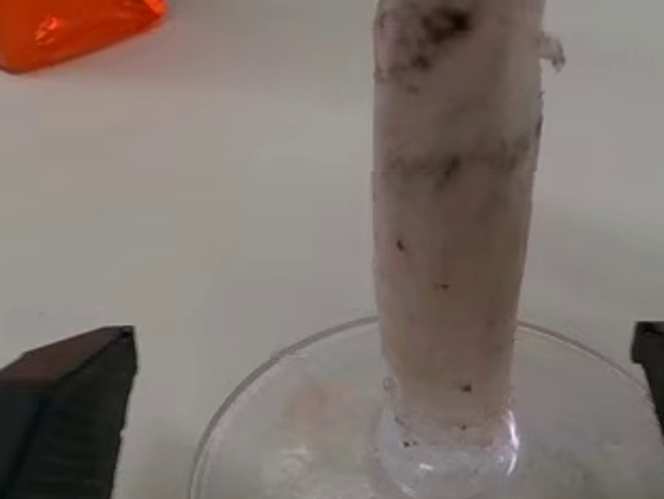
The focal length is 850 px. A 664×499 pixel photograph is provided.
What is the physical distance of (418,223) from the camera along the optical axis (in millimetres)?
78

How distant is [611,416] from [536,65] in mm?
59

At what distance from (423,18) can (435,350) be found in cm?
3.6

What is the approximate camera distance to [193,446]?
0.370 feet

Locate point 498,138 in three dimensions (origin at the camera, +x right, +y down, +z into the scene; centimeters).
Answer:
(1.4, -0.9, 7.2)

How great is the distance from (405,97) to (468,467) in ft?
0.171

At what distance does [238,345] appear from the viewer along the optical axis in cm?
12.7

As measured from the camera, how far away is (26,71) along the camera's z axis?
0.737 ft

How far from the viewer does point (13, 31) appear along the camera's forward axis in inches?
8.60

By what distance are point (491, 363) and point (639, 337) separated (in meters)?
0.025

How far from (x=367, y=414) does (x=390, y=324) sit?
0.029 m

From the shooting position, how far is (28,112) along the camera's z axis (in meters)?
0.205

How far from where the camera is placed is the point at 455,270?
8.1cm

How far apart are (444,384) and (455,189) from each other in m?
0.027

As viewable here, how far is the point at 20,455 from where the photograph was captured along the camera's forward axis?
66mm

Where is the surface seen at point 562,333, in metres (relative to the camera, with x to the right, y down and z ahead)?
(0.033, 0.012, 0.123)

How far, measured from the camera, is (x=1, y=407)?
0.235 ft

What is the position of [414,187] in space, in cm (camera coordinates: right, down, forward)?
(0.7, -0.5, 7.6)
